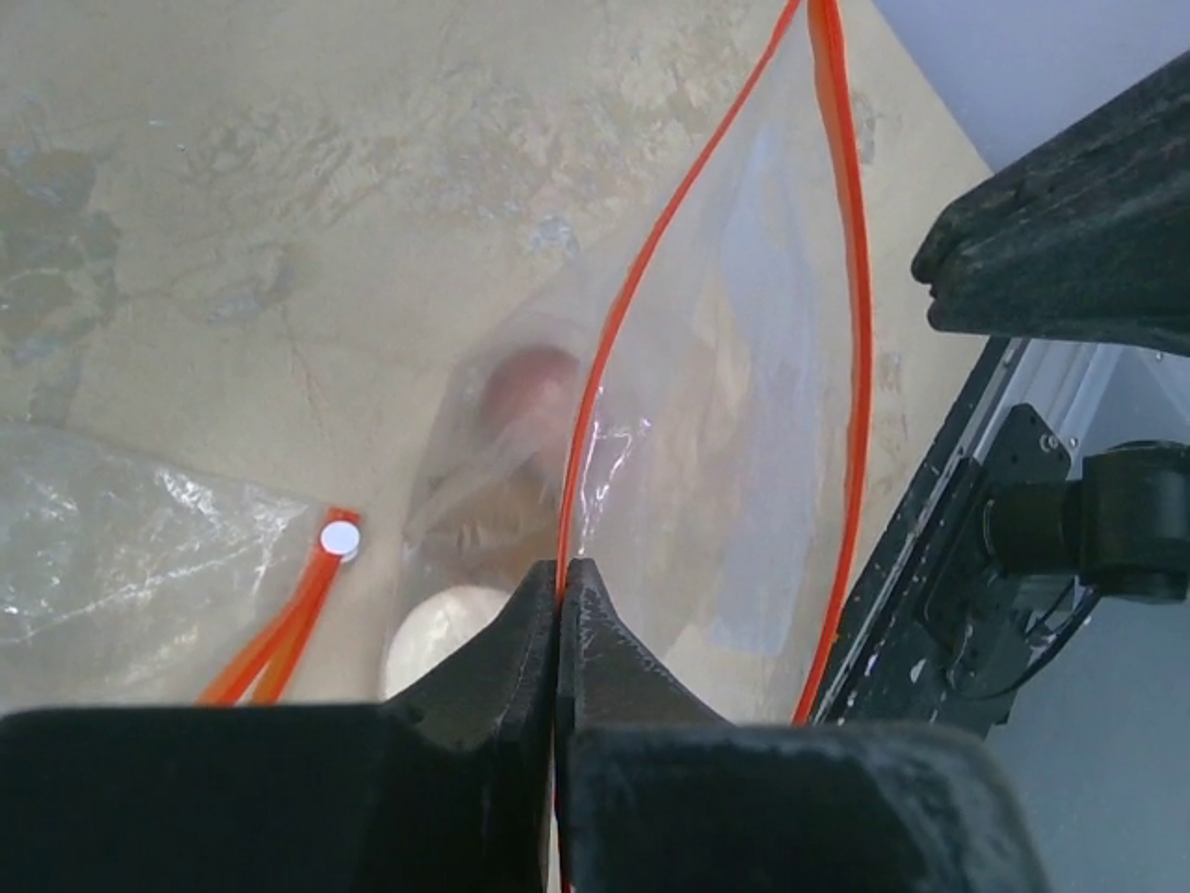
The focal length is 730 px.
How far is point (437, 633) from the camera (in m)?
0.31
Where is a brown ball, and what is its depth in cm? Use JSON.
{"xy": [530, 391], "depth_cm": 36.5}
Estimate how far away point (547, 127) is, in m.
0.39
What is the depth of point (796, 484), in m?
0.43
